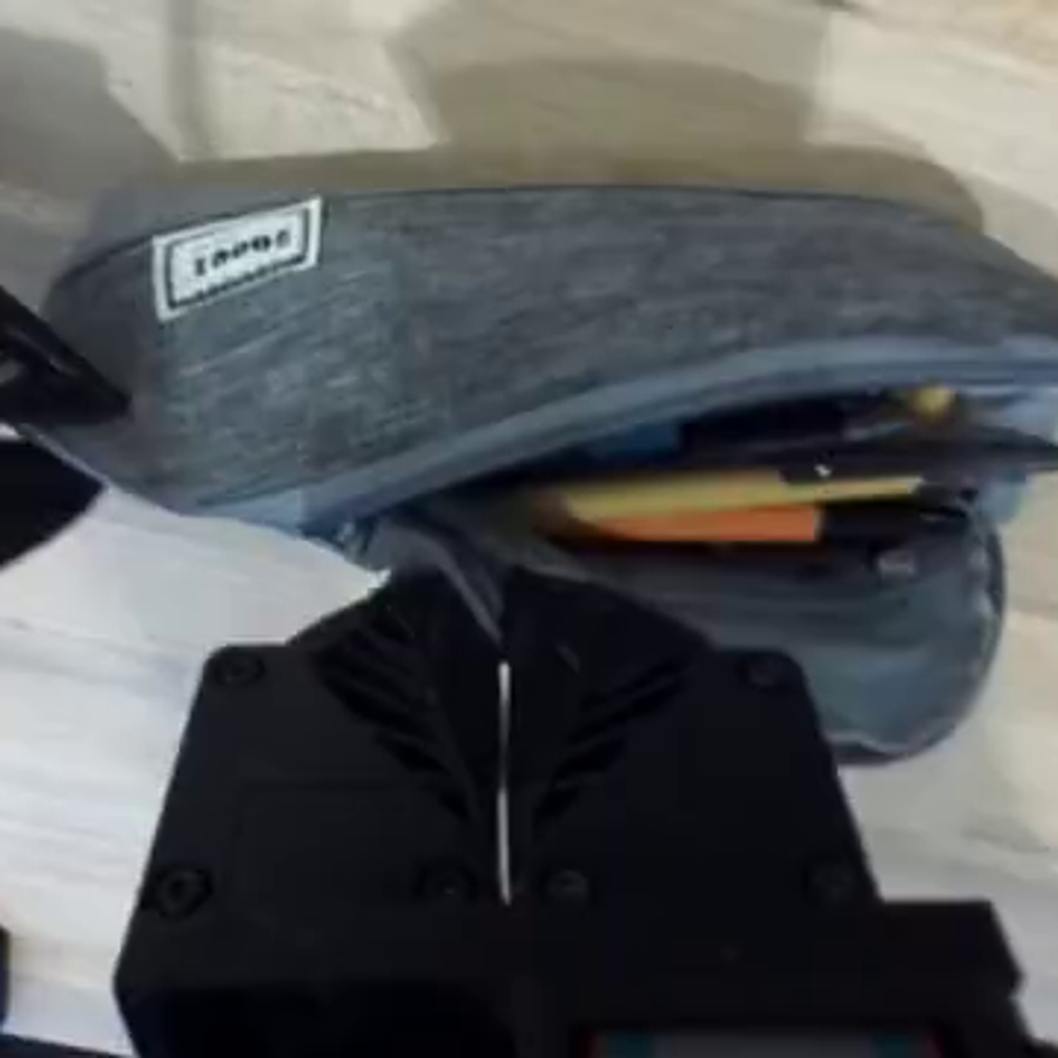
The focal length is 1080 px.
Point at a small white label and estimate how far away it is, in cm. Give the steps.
Position in the image: (213, 260)
Edge pixels: (157, 279), (317, 241)
Span in pixels = sqrt((317 - 157)^2 + (279 - 241)^2) = 164 px
Real span ≈ 3.6 cm
Depth = focal length * real span / span in pixels = 1080 * 3.6 / 164 = 23.7 cm
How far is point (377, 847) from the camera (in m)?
0.138
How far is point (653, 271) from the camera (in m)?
0.211
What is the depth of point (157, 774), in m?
0.366
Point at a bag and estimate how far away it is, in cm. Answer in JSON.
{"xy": [389, 351], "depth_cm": 20.9}
